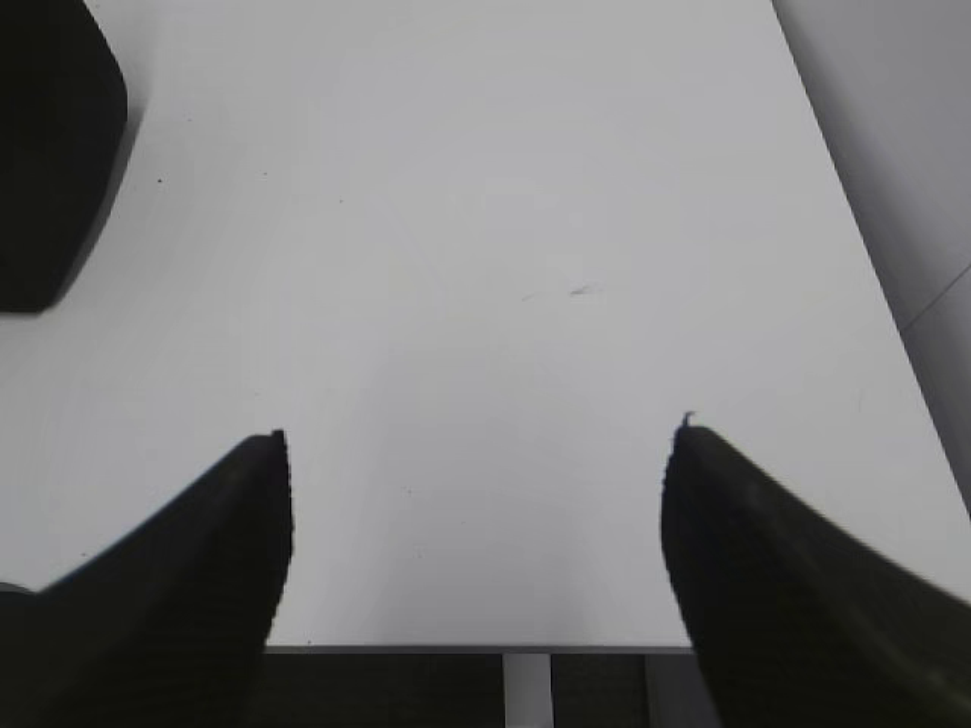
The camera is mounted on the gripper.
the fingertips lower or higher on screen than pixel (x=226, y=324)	Lower
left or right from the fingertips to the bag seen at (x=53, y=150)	Left
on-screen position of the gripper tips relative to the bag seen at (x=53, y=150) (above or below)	Below
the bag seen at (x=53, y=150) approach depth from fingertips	268 mm
